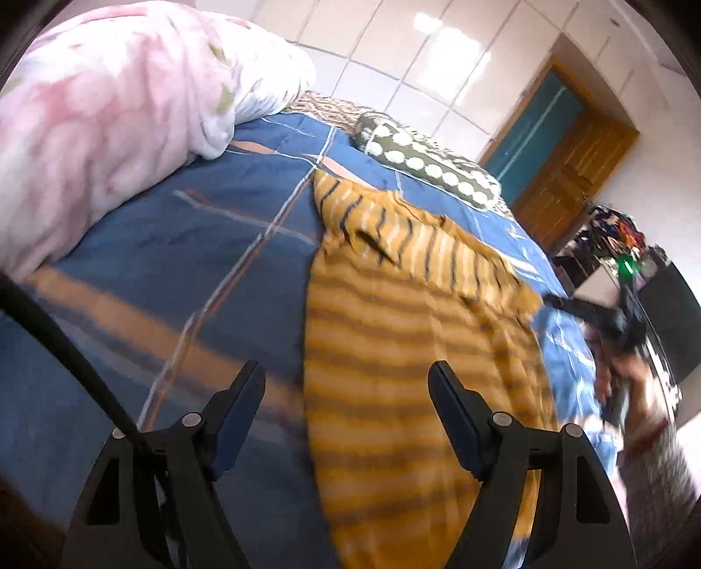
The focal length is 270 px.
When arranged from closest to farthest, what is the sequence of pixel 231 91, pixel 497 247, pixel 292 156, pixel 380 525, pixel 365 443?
pixel 380 525 → pixel 365 443 → pixel 231 91 → pixel 292 156 → pixel 497 247

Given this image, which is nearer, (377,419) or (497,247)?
(377,419)

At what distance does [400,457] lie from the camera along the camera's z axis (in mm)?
176

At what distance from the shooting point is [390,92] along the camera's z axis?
5.209ft

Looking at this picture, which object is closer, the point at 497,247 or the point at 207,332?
the point at 207,332

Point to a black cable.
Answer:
(66, 350)

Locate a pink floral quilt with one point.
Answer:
(110,131)

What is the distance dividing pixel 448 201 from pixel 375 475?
0.61 m

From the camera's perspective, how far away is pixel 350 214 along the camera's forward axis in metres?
0.33

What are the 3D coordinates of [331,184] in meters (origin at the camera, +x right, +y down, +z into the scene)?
(-0.025, -0.166, 0.383)

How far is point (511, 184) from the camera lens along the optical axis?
9.048 ft

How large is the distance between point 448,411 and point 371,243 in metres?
0.27

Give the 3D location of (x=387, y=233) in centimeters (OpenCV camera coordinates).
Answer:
(5.0, -7.8, 33.5)

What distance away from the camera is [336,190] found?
0.38 m

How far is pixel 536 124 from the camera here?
6.863 ft

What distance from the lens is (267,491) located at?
13.3cm

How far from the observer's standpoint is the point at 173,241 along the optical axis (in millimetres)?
220

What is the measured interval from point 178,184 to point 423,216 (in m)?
0.41

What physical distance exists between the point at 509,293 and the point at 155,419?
474 millimetres
